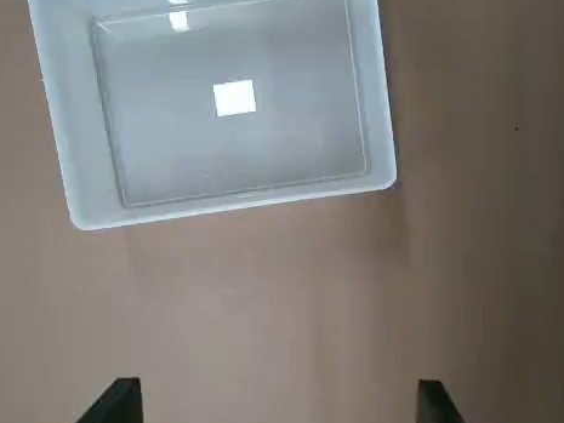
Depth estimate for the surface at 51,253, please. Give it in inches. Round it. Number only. 23
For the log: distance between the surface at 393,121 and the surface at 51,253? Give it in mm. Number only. 435
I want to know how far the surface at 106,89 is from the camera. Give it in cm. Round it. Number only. 56
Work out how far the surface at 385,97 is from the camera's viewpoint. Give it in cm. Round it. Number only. 45
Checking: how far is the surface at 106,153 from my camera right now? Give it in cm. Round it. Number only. 56
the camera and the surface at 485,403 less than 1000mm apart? Yep.
